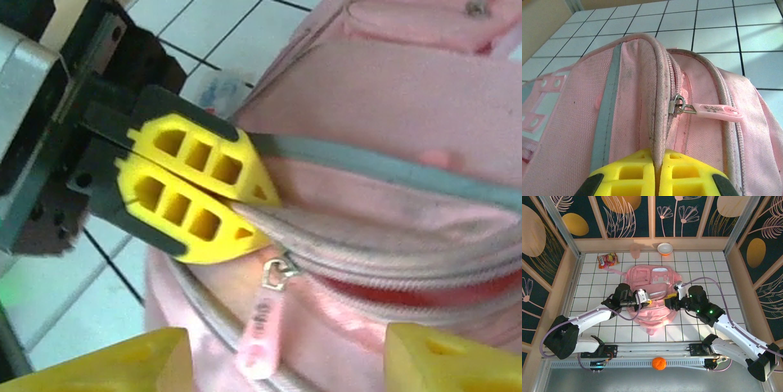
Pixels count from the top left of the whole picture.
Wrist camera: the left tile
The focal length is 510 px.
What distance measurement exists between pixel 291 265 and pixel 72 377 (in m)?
0.107

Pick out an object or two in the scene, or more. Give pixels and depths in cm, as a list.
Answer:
- backpack (478, 94): 22.2 cm

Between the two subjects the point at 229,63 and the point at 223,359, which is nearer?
the point at 223,359

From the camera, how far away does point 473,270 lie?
0.149 metres

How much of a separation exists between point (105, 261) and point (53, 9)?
13.08 inches

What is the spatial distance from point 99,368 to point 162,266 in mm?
144

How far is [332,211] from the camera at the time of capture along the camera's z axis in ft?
0.621

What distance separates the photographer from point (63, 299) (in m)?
0.441

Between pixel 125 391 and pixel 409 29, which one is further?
pixel 409 29

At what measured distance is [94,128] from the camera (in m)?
0.184

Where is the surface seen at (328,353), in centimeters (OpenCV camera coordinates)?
(2.2, 5.2, 17.1)

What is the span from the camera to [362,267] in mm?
150

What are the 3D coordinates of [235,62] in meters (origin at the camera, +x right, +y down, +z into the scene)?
(-0.025, -0.133, 0.500)

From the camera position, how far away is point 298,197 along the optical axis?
0.200m

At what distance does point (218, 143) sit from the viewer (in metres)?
0.190

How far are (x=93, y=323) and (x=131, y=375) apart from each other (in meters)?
0.365

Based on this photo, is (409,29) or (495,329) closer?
(495,329)

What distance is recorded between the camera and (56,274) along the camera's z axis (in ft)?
1.503
